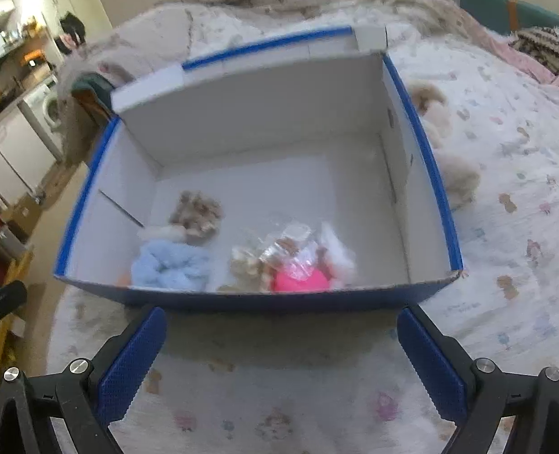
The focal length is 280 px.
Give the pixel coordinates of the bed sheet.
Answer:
[557,231]

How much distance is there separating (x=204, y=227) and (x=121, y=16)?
184.1cm

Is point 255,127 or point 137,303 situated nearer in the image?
point 137,303

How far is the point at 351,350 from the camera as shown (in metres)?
0.220

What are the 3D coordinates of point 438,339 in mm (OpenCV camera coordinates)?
(52, 37, 76)

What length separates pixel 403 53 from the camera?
0.617m

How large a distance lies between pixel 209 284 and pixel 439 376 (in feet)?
0.837

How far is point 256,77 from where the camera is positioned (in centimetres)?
26.8

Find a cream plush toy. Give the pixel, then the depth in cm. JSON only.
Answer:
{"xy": [458, 178], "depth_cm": 25.2}

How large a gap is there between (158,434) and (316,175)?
13.06 inches

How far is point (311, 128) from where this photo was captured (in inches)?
12.95

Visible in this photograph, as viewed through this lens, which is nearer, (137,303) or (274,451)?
(274,451)

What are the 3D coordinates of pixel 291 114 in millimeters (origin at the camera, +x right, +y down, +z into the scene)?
(14, -133, 312)

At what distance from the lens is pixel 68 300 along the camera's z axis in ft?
1.053

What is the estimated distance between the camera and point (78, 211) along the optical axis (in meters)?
0.240

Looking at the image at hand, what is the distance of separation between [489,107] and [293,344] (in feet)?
1.707

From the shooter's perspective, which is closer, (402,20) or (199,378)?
(199,378)

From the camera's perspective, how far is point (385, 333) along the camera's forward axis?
0.727ft

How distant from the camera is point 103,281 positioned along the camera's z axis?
270 millimetres
